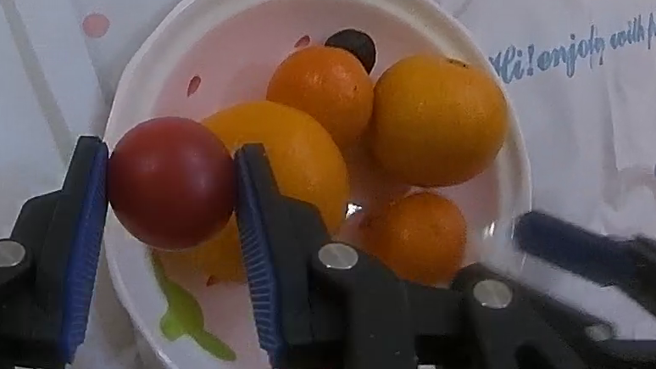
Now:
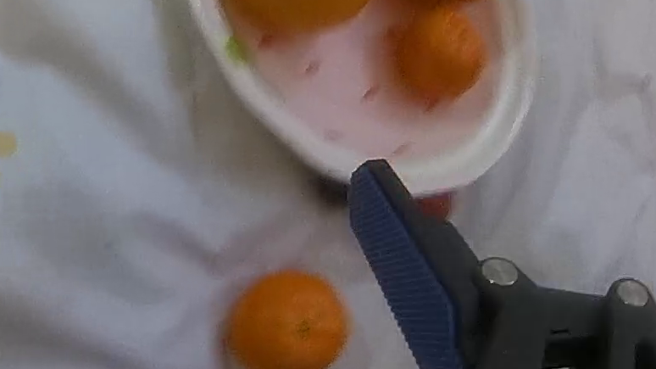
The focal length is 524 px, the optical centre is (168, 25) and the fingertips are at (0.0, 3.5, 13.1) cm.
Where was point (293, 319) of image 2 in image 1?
out of view
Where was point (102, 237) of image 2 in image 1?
out of view
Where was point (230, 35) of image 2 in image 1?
[167, 304]
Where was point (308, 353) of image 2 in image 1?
out of view
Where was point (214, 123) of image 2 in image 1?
out of view
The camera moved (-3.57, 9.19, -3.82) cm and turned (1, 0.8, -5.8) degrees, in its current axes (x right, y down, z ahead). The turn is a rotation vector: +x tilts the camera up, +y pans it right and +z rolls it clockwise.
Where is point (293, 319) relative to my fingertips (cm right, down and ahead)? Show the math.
Same point in image 1: out of view, so can't triangulate
Depth ≈ 15.8 cm
Right of the camera ≈ 4.3 cm
Down from the camera ≈ 10.2 cm
From the fingertips = (right, down, depth) − fingertips = (4.3, 10.2, 15.8) − (0.0, 3.5, 13.1) = (4.3, 6.7, 2.7) cm
Is that point where the fingertips would close? no
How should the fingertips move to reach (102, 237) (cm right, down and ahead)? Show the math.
Same point in image 1: out of view, so can't triangulate
Depth ≈ 17.0 cm
Right of the camera ≈ -2.3 cm
Down from the camera ≈ 7.4 cm
From the fingertips = (right, down, depth) − fingertips = (-2.3, 7.4, 17.0) − (0.0, 3.5, 13.1) = (-2.3, 3.9, 3.9) cm
Is that point where the fingertips would close? no
